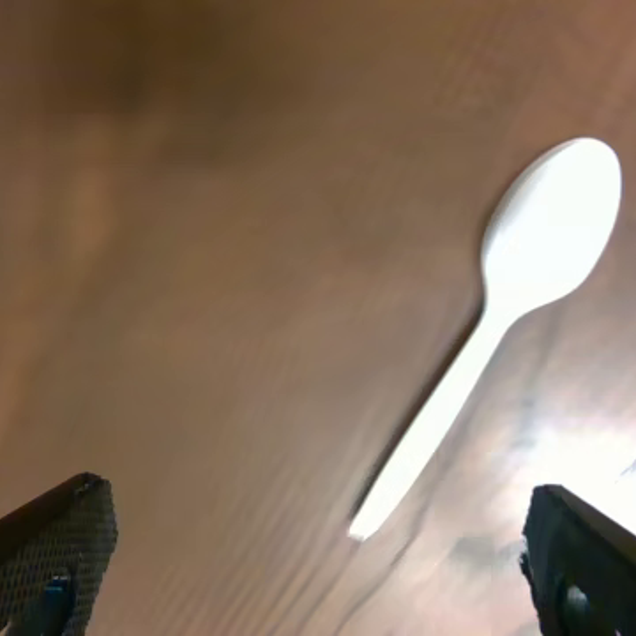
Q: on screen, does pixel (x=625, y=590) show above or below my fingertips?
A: below
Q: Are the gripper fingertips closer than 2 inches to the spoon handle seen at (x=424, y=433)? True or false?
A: false
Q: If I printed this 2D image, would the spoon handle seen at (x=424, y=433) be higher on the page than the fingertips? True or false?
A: true
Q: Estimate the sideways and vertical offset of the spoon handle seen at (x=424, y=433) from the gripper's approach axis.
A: right by 1.6 inches; down by 2.3 inches
